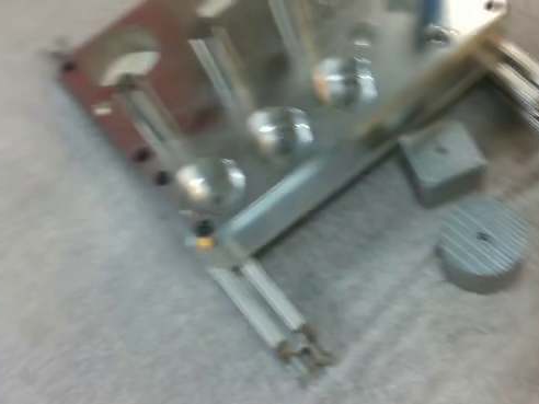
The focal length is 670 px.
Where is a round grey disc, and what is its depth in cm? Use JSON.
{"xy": [483, 241], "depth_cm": 38.4}
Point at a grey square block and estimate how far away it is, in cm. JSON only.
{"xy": [447, 164], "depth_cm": 40.5}
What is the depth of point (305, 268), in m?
0.425
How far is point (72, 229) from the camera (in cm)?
46.3
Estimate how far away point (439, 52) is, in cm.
40.2
